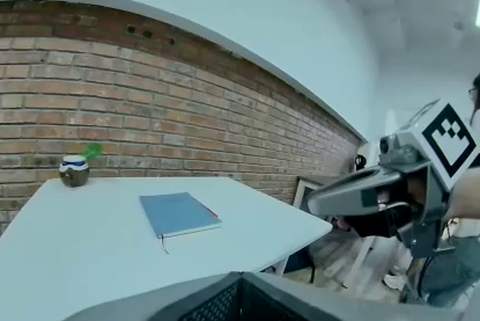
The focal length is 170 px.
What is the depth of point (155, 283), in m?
0.21
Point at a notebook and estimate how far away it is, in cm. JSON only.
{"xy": [181, 213], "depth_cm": 41.0}
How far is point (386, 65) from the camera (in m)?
2.12
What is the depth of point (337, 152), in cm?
209.0
